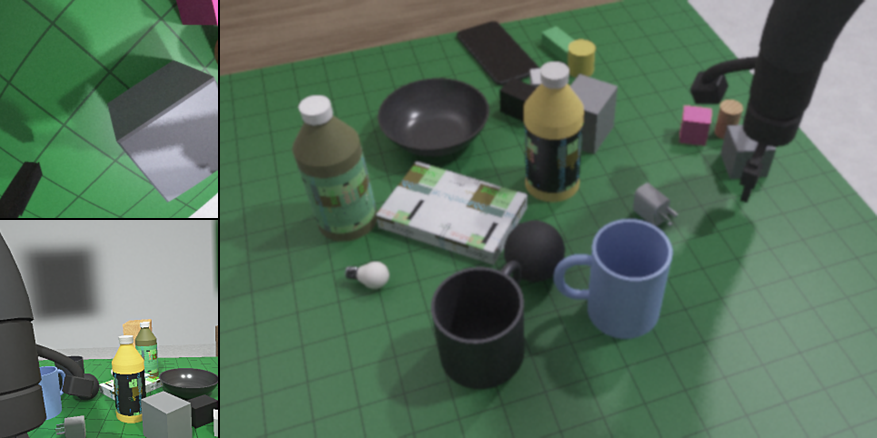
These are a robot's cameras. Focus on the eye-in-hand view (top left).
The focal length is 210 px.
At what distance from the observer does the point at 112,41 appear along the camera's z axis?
0.377 ft

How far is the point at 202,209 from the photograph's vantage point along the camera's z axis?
133.2 centimetres

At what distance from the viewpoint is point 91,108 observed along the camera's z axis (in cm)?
12.8

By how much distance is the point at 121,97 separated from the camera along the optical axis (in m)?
0.120

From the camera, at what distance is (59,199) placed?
152mm

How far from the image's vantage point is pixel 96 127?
133mm

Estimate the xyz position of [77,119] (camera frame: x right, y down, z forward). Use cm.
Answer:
(-2.0, 0.6, 13.0)

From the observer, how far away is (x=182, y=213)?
0.173 metres

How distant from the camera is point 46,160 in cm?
13.8

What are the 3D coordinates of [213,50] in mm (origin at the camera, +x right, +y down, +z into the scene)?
(66, -39, 120)

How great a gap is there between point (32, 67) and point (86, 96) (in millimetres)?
37

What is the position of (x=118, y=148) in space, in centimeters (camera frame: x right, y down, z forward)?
(0.6, 2.7, 14.0)

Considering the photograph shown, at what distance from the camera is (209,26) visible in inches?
4.51
